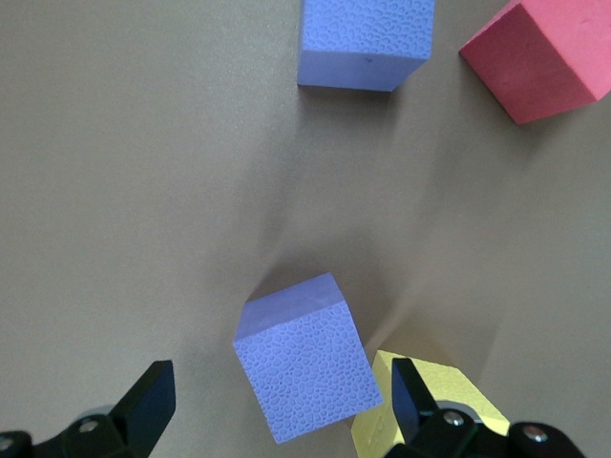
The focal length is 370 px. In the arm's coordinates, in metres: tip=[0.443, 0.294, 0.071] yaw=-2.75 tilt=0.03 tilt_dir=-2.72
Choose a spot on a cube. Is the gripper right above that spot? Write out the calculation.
Cube: at (298, 347)
Where the gripper would land: (284, 346)
Offset right in the picture ≈ 0.007 m
Offset up in the picture ≈ -0.001 m
Picture right, in the arm's axes = (cos(yaw), sin(yaw)) = (cos(-2.75), sin(-2.75)) = (-0.924, -0.382)
Picture up, in the arm's axes = (-sin(yaw), cos(yaw)) = (0.382, -0.924)
Move = offset right · picture right + offset up · picture up = 0.007 · (-0.924, -0.382) + (-0.001) · (0.382, -0.924) = (-0.007, -0.002) m
Goal = tip + move = (0.443, 0.294) + (-0.007, -0.002) = (0.436, 0.292) m
Distance to move = √((-0.007)² + (-0.002)²) = 0.007 m
Lined up (within 0.02 m)? 0.007 < 0.02, so yes
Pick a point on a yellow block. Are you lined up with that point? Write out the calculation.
Yellow block: at (376, 433)
Where the gripper would land: (284, 346)
Offset right in the picture ≈ 0.052 m
Offset up in the picture ≈ -0.067 m
Picture right, in the arm's axes = (cos(yaw), sin(yaw)) = (cos(-2.75), sin(-2.75)) = (-0.924, -0.382)
Picture up, in the arm's axes = (-sin(yaw), cos(yaw)) = (0.382, -0.924)
Move = offset right · picture right + offset up · picture up = 0.052 · (-0.924, -0.382) + (-0.067) · (0.382, -0.924) = (-0.074, 0.042) m
Goal = tip + move = (0.443, 0.294) + (-0.074, 0.042) = (0.369, 0.336) m
Distance to move = √((-0.074)² + 0.042²) = 0.085 m
Lined up (within 0.02 m)? 0.085 ≥ 0.02, so no
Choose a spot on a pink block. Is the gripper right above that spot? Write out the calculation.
Pink block: at (541, 54)
Where the gripper would land: (284, 346)
Offset right in the picture ≈ 0.131 m
Offset up in the picture ≈ 0.143 m
Picture right, in the arm's axes = (cos(yaw), sin(yaw)) = (cos(-2.75), sin(-2.75)) = (-0.924, -0.382)
Picture up, in the arm's axes = (-sin(yaw), cos(yaw)) = (0.382, -0.924)
Move = offset right · picture right + offset up · picture up = 0.131 · (-0.924, -0.382) + 0.143 · (0.382, -0.924) = (-0.066, -0.182) m
Goal = tip + move = (0.443, 0.294) + (-0.066, -0.182) = (0.377, 0.112) m
Distance to move = √((-0.066)² + (-0.182)²) = 0.194 m
Lined up (within 0.02 m)? 0.194 ≥ 0.02, so no
